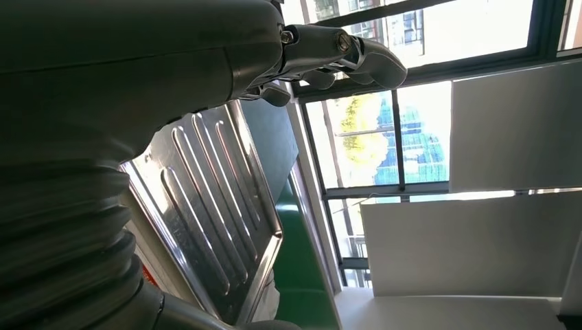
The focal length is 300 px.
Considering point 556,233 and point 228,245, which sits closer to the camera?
point 228,245

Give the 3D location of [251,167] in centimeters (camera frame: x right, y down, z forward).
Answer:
(-6.6, 0.8, 48.9)

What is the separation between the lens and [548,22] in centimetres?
165.9

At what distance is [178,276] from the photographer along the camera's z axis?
30.4 cm

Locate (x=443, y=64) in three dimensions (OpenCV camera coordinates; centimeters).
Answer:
(101.4, -65.5, 196.1)

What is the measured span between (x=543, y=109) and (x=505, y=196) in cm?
68.7

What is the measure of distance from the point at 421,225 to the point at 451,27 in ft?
4.895

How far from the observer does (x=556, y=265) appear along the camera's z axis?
2.185 metres

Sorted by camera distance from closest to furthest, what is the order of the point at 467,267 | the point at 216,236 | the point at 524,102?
the point at 216,236 < the point at 524,102 < the point at 467,267

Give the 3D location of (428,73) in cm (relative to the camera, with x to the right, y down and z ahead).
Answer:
(93.6, -61.0, 201.2)

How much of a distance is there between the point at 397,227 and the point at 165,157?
2.499 metres

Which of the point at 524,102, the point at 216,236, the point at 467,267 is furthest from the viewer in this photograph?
the point at 467,267

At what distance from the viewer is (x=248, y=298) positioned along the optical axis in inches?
17.07

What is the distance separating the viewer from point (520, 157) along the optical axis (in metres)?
1.915

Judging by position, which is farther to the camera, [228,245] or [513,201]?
[513,201]

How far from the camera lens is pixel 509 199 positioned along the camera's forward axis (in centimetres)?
213.2

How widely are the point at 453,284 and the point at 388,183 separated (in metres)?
1.007

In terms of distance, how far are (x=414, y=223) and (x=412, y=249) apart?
26.2 centimetres

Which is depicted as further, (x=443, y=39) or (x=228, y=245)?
(x=443, y=39)

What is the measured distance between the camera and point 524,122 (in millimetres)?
1812

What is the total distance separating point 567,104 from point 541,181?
52.5 centimetres

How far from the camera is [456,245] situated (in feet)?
7.855

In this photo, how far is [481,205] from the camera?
221.6 cm
